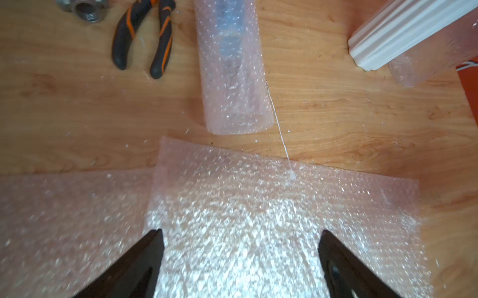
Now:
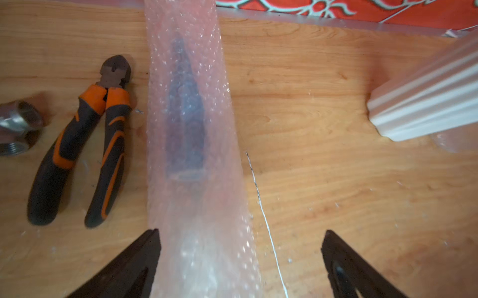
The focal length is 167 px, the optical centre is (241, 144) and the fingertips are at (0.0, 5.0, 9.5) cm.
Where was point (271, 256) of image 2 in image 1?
[276, 126]
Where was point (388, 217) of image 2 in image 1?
[358, 119]
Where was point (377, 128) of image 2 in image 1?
[354, 59]
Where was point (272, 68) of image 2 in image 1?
[278, 2]
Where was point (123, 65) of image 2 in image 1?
out of view
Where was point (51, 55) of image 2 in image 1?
out of view
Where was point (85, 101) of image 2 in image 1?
out of view
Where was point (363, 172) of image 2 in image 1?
[342, 87]
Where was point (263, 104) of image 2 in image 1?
[271, 26]
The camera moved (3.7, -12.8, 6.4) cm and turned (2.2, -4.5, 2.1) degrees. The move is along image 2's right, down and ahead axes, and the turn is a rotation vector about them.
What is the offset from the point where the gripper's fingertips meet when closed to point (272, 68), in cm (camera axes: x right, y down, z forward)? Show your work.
In image 1: (278, 2)
Lens distortion: small, but non-square pixels can throw off triangulation
Depth ≈ 23.8 cm
Right of the camera ≈ 4.4 cm
Down from the camera ≈ -10.0 cm
Offset = (right, down, depth) - fingertips = (4.4, -10.0, 23.8) - (0.0, 5.0, 9.5) = (4.4, -15.0, 14.3) cm
If I closed now, would that point be between the fingertips? no
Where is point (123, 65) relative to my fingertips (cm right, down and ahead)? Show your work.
In image 1: out of view, so can't triangulate
Depth ≈ 17.9 cm
Right of the camera ≈ -12.7 cm
Down from the camera ≈ -7.9 cm
Offset = (right, down, depth) - fingertips = (-12.7, -7.9, 17.9) - (0.0, 5.0, 9.5) = (-12.7, -12.9, 8.4) cm
If I closed now, would that point be between the fingertips? no
